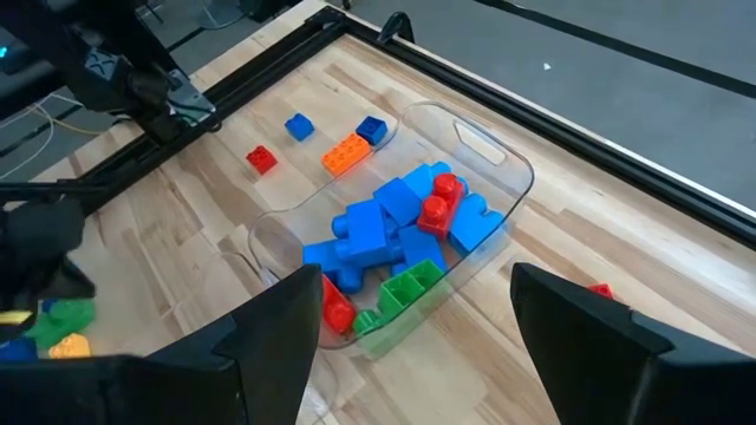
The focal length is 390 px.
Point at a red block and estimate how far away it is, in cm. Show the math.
Location: (442, 202)
Opposite edges: (429, 232), (453, 174)
Size in the image = √((453 - 429)² + (232 - 174)²) = 63 px
Real size ≈ 6.9 cm
Distance = focal length · real size / size in the image = 390 · 6.9 / 63 = 42.7 cm
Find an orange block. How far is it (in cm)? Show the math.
Location: (350, 151)
Opposite edges: (327, 169), (364, 140)
Size in the image = √((364 - 327)² + (169 - 140)²) = 47 px
Real size ≈ 6.7 cm
Distance = focal length · real size / size in the image = 390 · 6.7 / 47 = 55.6 cm
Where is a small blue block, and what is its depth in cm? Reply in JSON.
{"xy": [371, 130], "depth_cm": 54.7}
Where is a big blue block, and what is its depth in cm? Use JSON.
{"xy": [395, 195], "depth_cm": 45.0}
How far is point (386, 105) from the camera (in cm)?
60.0
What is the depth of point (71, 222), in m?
0.404
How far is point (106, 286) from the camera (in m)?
0.527
